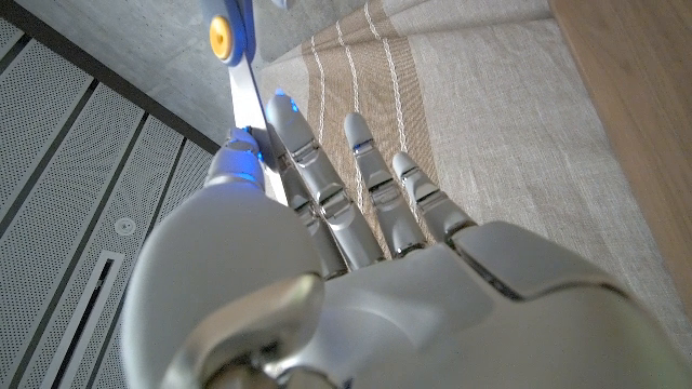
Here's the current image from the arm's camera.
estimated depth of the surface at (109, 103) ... 43.4 in
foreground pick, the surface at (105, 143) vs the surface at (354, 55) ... the surface at (354, 55)
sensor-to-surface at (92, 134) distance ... 40.4 in
